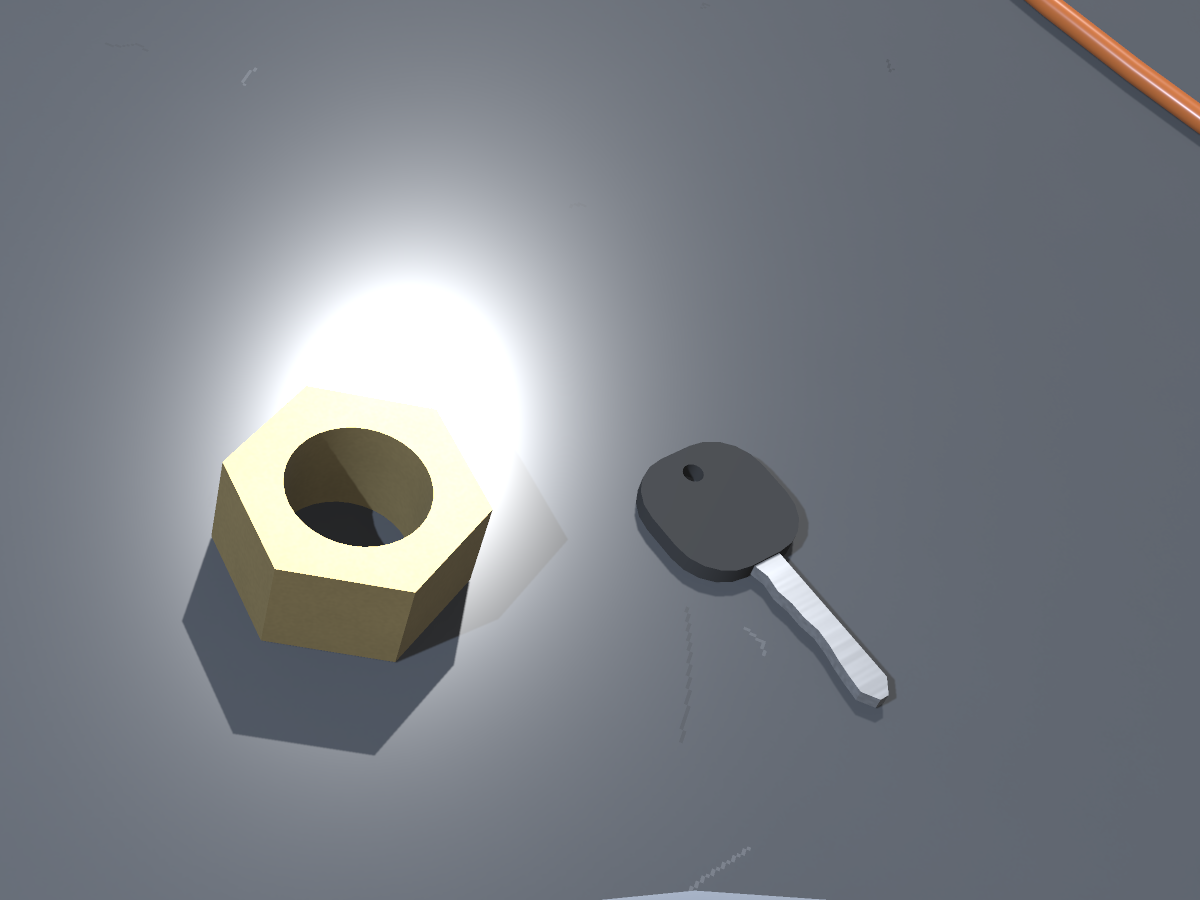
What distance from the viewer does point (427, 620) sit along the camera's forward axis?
33.8cm

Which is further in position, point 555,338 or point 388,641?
point 555,338

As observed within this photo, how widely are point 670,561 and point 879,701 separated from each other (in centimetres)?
4.4

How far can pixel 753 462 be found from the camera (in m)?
0.377

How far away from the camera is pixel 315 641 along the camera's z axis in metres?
0.331

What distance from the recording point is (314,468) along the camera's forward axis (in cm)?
34.2

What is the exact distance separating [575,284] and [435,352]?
0.036m

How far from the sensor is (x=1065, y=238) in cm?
44.5

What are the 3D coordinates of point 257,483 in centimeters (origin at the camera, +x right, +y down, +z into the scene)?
(-5.5, 0.5, 32.5)

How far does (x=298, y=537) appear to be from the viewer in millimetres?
321

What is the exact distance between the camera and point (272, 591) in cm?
32.0

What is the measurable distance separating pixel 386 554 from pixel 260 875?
53 millimetres

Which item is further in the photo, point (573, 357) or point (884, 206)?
point (884, 206)

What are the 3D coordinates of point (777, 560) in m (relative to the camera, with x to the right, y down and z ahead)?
(0.032, 0.020, 0.364)

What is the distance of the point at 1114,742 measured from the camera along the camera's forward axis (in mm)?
360

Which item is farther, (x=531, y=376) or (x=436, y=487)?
(x=531, y=376)

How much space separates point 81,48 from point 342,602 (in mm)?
151
